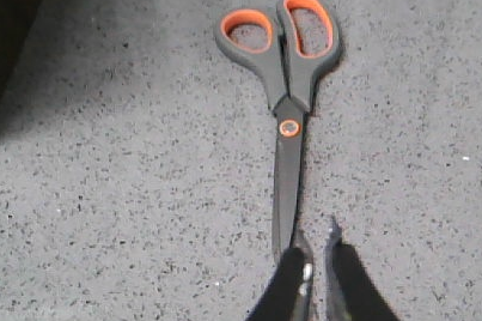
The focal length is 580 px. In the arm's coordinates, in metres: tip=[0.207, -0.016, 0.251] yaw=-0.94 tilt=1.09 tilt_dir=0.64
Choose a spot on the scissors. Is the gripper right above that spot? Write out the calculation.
Scissors: at (284, 83)
Where the gripper would land: below the image
Gap right in the image ~ -0.019 m
Gap up in the image ~ 0.192 m
Image right, in the arm's axes = (cos(yaw), sin(yaw)) = (cos(-0.94), sin(-0.94)) = (0.590, -0.808)
Image up, in the arm's axes = (-sin(yaw), cos(yaw)) = (0.808, 0.590)
Move = gap right * image right + gap up * image up = -0.019 * (0.590, -0.808) + 0.192 * (0.808, 0.590) = (0.144, 0.129) m
Goal = tip + move = (0.207, -0.016) + (0.144, 0.129) = (0.351, 0.113) m
Length of the move = sqrt(0.144**2 + 0.129**2) = 0.193 m
Lined up (within 0.02 m)? 0.193 >= 0.02, so no
